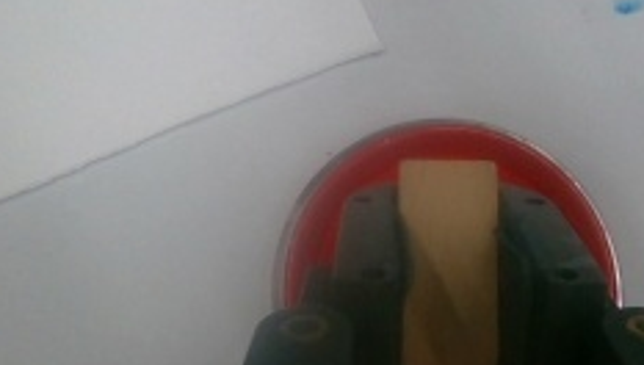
how far between the white paper sheet at (x=45, y=53) and the small tan wooden block at (x=446, y=261)
Give it in cm. Format: JSON
Answer:
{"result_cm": 12.2}
camera to point (x=299, y=53) distance pls
Give it in cm. Format: JSON
Answer:
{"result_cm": 16.2}
Depth-wise, the white paper sheet at (x=45, y=53) or the small tan wooden block at (x=446, y=261): which comes first? Format: JSON
Answer:
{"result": "small tan wooden block"}
Report the depth value at point (x=31, y=78). Give it in cm. Format: JSON
Answer:
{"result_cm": 16.2}
Identify whichever of point (x=584, y=217) and point (x=297, y=322) lies farther from the camera. Format: JSON
Answer:
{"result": "point (x=584, y=217)"}
Work out which of point (x=490, y=233) and point (x=639, y=239) is closer to the camera. Format: JSON
Answer:
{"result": "point (x=490, y=233)"}
how far between point (x=31, y=78) and point (x=299, y=53)
Give it in cm. Format: JSON
Answer:
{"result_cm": 6.7}
